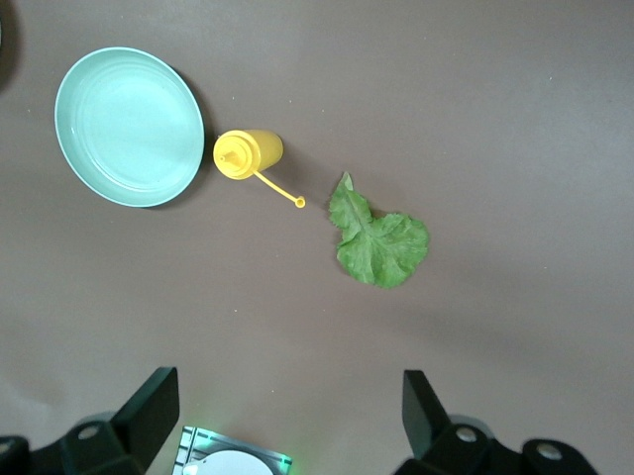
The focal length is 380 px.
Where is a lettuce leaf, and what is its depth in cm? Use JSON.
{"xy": [381, 242], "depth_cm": 52.3}
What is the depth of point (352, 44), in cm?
46.5
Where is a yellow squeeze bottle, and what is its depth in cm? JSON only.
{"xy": [248, 153], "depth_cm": 36.5}
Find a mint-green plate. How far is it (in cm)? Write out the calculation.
Location: (130, 127)
Endpoints: (129, 47), (129, 206)
Apparent span = 206 - 47 = 159 px
Physical span ~ 20.0 cm
Depth = focal length * physical span / apparent span = 380 * 20.0 / 159 = 47.8 cm
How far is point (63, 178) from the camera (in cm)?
54.4
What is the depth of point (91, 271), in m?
0.58
